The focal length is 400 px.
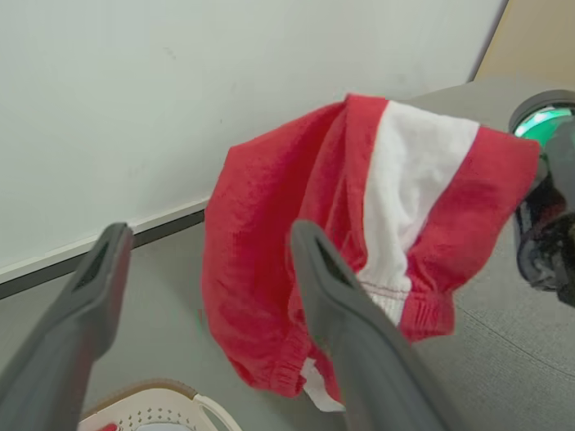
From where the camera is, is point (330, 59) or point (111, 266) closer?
point (111, 266)

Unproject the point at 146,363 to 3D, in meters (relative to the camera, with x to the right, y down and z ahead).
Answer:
(-0.240, 0.258, 0.663)

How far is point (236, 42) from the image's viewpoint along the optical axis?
2.524ft

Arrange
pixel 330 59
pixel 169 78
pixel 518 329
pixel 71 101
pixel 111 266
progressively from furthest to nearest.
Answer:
1. pixel 330 59
2. pixel 169 78
3. pixel 71 101
4. pixel 518 329
5. pixel 111 266

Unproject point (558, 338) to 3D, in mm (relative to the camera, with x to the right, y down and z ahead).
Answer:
(264, 121, 451)

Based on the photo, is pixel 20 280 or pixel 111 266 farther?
pixel 20 280

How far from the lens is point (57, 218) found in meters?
0.664

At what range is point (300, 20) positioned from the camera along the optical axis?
86.5 cm

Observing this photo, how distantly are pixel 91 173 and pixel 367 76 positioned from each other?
0.817m

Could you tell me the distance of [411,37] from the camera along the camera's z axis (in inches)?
48.25

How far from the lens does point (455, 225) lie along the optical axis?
0.187m

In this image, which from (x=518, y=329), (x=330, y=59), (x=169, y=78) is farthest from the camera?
(x=330, y=59)

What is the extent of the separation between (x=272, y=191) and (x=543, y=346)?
365mm

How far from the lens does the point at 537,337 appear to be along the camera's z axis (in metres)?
0.450

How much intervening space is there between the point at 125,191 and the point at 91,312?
73.4cm

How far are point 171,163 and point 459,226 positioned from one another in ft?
2.286

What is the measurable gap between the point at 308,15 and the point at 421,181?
0.807 metres

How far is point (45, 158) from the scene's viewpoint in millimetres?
593

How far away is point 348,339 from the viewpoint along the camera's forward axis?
0.080 meters

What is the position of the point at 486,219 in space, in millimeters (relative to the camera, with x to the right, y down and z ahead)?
(81, 1, 186)

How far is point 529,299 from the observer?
1.554 feet

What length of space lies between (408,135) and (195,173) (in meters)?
0.728

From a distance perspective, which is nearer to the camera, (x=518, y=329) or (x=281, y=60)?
(x=518, y=329)
